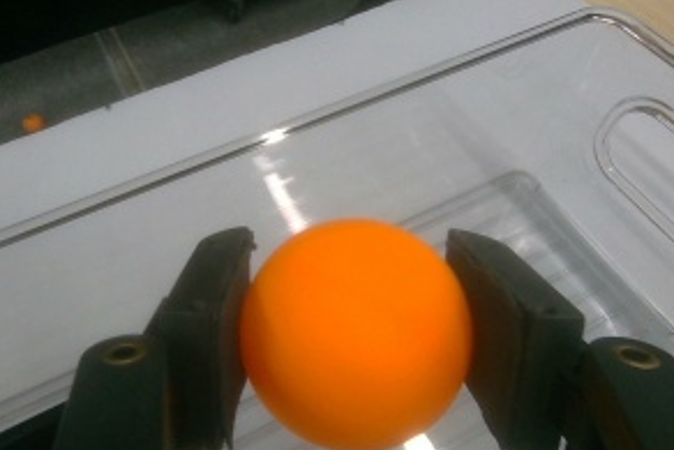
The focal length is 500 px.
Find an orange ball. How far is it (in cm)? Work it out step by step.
Location: (354, 312)
Endpoints: (275, 416), (437, 254)
Size in pixels = √((437 - 275)² + (416 - 254)²) = 229 px
Physical size ≈ 3.8 cm
Distance from the camera = focal length · physical size / size in pixels = 500 · 3.8 / 229 = 8.3 cm
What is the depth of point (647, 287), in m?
0.183
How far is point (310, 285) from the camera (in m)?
0.081
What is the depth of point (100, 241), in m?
0.195
